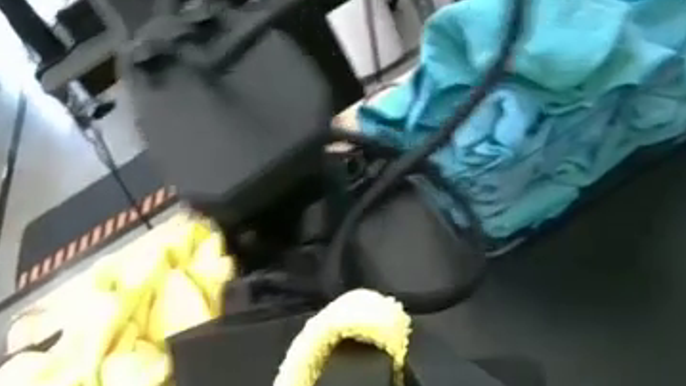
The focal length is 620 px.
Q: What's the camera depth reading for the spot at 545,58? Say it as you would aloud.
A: Forty-one centimetres.
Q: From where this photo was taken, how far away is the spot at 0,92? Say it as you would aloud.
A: Four hundred seventy-seven centimetres.
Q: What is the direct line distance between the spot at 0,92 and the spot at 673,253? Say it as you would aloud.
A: Five hundred twenty-five centimetres.
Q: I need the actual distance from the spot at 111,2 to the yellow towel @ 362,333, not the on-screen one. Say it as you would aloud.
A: Twenty-eight centimetres.
